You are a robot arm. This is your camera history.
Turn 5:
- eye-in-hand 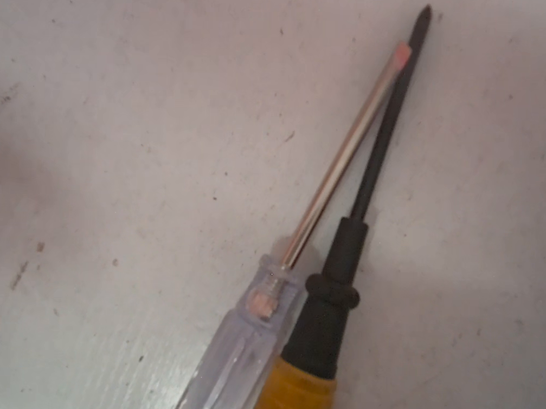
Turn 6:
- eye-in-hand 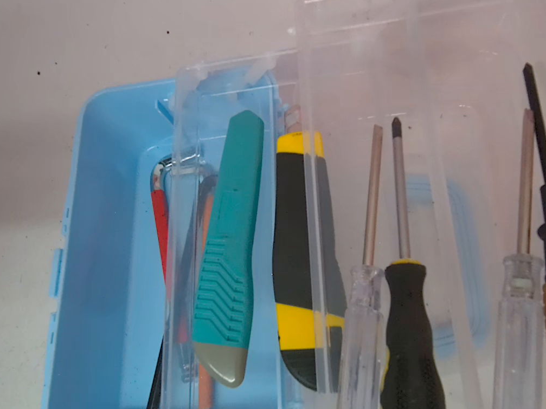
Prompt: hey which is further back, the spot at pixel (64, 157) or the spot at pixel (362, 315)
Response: Of the pair the spot at pixel (64, 157) and the spot at pixel (362, 315), the one farther out is the spot at pixel (64, 157).

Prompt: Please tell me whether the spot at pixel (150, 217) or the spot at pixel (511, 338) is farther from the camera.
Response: Between the spot at pixel (150, 217) and the spot at pixel (511, 338), the greater distance from the camera belongs to the spot at pixel (150, 217).

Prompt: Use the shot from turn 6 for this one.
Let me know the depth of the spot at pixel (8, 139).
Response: From the lens, the spot at pixel (8, 139) is about 16.2 inches away.

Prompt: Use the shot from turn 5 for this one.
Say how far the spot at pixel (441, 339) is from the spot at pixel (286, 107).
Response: The spot at pixel (286, 107) lies at a distance from the spot at pixel (441, 339) of about 3.3 inches.

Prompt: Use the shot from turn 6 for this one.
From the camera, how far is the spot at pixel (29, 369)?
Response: From the lens, the spot at pixel (29, 369) is about 12.4 inches away.

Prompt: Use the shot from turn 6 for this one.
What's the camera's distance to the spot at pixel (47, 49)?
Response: The depth of the spot at pixel (47, 49) is 17.4 inches.

